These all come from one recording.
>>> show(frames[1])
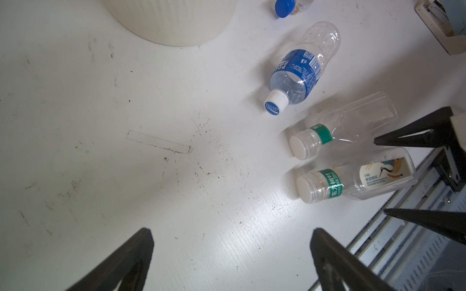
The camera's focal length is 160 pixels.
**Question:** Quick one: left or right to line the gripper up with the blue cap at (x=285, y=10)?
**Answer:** right

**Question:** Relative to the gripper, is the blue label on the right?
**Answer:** yes

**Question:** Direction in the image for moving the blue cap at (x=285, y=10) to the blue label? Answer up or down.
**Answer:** down

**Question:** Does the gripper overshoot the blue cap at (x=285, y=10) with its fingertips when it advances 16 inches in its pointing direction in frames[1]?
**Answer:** yes

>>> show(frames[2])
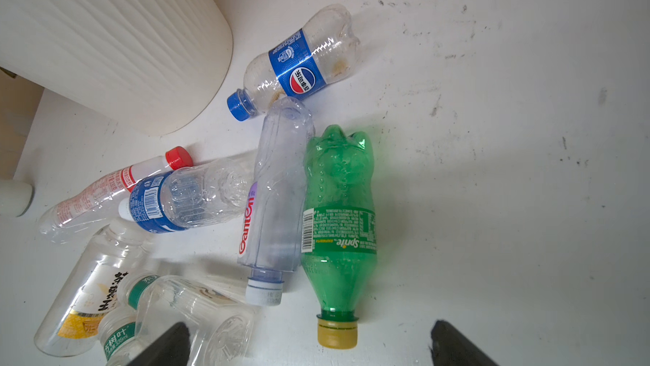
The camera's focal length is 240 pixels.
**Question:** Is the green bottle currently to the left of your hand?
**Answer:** no

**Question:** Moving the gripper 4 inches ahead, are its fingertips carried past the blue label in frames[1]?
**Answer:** no

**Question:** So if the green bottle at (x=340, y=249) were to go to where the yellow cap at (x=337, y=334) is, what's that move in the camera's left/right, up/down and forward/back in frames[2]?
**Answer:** left: 0.1 inches / down: 2.2 inches / forward: 0.0 inches

